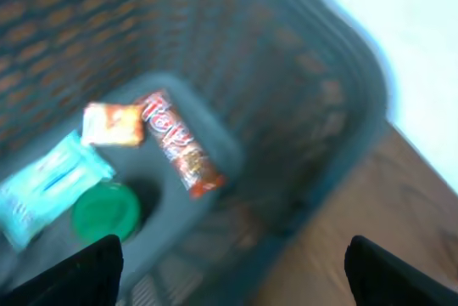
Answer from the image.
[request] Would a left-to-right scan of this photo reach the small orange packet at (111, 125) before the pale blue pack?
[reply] No.
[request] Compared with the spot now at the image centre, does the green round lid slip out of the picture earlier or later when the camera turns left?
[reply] Later.
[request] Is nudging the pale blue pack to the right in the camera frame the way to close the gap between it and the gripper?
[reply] Yes.
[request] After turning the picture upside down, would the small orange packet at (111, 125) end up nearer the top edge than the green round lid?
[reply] No.
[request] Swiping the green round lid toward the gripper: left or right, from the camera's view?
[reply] Right.
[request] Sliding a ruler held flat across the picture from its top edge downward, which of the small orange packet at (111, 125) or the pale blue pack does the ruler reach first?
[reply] The small orange packet.
